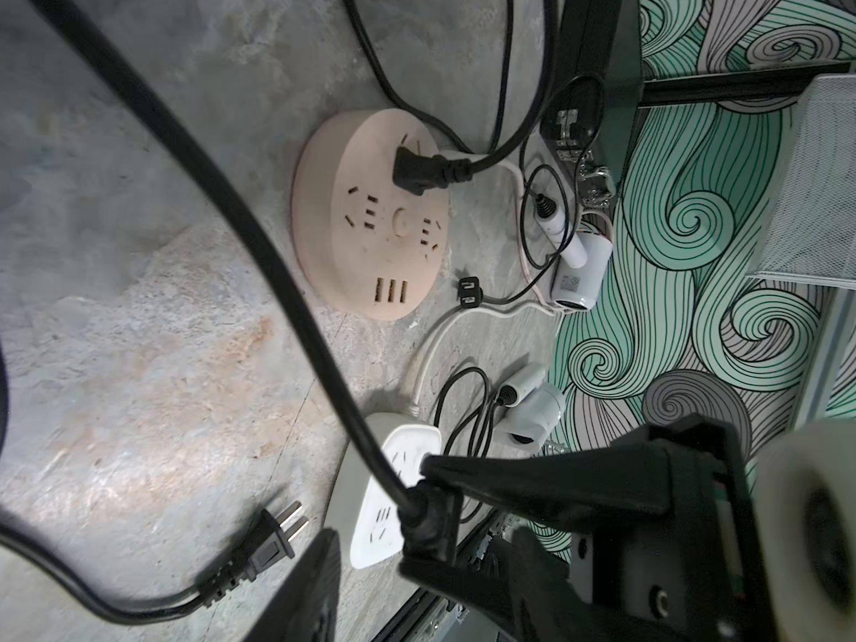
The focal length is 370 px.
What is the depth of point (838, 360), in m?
0.575
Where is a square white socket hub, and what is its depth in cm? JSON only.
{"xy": [360, 513], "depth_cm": 24.1}
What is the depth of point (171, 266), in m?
0.146
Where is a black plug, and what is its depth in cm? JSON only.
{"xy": [419, 171], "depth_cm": 19.7}
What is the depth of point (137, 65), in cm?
12.5
